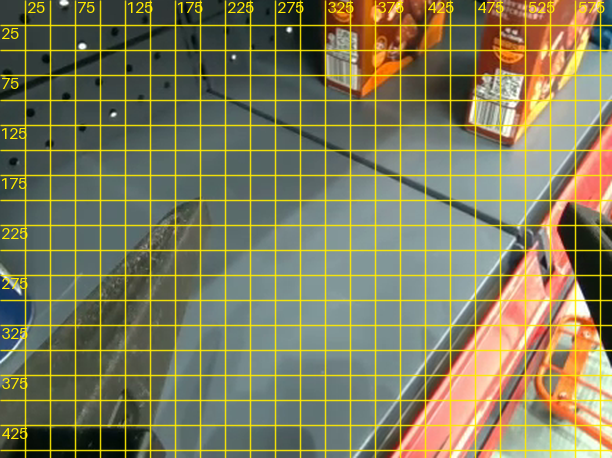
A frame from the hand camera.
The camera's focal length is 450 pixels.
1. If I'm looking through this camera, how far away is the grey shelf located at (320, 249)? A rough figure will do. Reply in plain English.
I'd estimate 11 in.
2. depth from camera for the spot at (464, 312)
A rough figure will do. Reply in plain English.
Close to 10 in.
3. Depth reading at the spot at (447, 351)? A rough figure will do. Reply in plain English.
Looks like 10 in.
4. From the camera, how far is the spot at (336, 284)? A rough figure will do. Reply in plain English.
Depth: 11 in.
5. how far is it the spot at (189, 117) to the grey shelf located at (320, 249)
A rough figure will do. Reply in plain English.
Somewhere around 7 in.
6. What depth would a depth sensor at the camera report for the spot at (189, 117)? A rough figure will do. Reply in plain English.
The depth is 16 in.
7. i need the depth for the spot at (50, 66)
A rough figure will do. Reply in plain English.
It's about 14 in away.
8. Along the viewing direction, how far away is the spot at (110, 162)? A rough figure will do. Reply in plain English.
About 14 in from the camera.
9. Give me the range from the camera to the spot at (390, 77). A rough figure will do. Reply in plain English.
Roughly 17 in from the viewpoint.
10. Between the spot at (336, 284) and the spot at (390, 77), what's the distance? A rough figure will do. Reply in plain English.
Around 9 in.
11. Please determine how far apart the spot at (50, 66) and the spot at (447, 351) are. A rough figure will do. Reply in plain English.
That's roughly 14 in.
